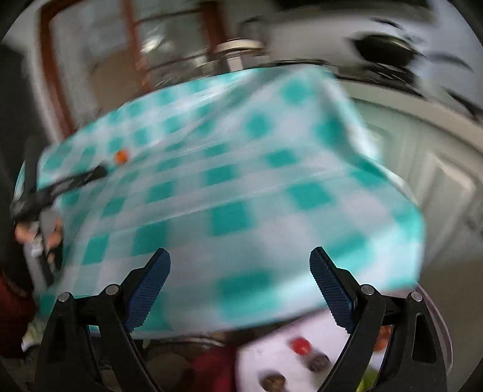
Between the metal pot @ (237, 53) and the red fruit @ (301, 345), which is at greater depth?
metal pot
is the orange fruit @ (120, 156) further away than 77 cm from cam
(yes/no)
no
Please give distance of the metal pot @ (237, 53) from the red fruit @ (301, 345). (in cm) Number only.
131.6
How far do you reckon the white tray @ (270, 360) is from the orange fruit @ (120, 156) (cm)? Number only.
68.5
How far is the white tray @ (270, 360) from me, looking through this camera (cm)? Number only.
25.7
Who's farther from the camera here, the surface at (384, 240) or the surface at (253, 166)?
surface at (253, 166)
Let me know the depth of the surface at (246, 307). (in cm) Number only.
16.9
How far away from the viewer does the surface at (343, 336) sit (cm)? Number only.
25.9
